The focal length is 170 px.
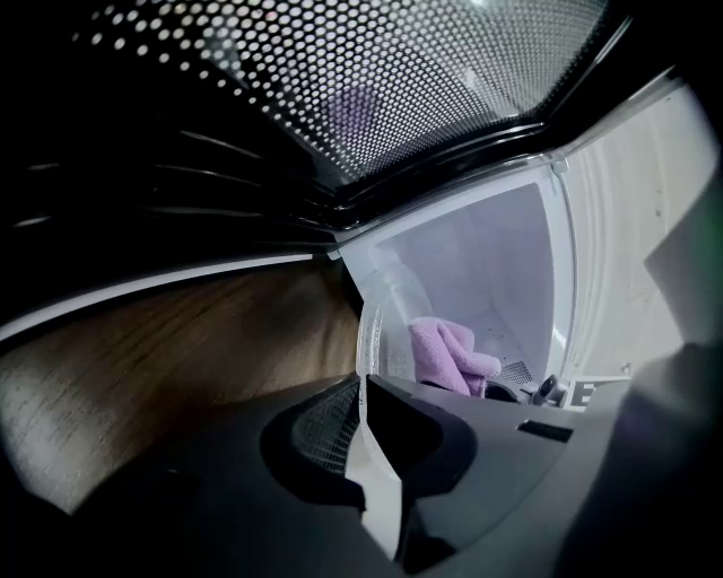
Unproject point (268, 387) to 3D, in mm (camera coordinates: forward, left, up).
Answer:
(88, 56, -58)

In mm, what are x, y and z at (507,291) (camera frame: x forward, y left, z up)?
(299, -312, 1)

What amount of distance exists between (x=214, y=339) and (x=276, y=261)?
0.060m

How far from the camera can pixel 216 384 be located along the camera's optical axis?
0.062 meters

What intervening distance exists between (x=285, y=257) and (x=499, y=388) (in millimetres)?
236

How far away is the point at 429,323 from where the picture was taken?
144mm

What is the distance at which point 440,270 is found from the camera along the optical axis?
0.409 metres

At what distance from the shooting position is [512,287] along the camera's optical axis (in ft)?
0.921

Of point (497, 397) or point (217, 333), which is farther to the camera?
point (497, 397)

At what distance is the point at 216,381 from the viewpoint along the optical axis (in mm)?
63

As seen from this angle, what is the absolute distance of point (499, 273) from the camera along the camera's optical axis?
31.1 centimetres

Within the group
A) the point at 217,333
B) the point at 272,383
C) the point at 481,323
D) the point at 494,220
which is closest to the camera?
the point at 217,333

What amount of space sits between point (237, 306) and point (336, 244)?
0.288 ft

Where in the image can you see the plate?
(372, 329)

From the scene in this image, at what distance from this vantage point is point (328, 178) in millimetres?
68

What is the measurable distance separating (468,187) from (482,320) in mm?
366

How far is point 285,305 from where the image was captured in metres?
0.119

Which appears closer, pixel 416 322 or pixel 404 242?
pixel 416 322
